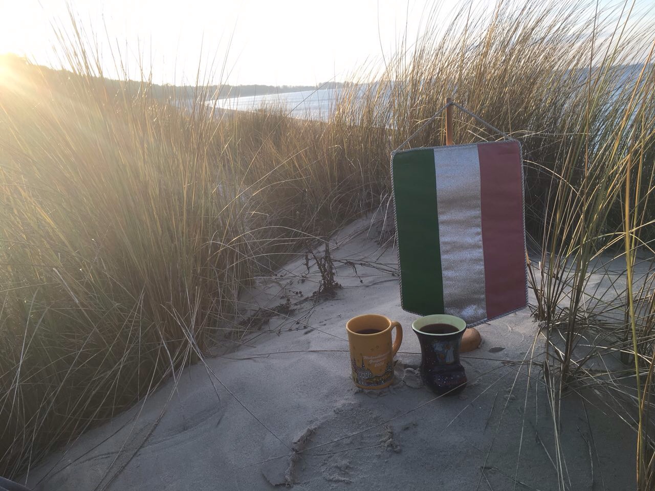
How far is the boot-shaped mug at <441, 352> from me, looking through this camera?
Estimated at 74.3 centimeters.
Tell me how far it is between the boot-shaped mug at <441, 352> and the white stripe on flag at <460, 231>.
It's about 18.2 centimeters.
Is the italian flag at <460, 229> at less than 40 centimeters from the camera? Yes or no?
no
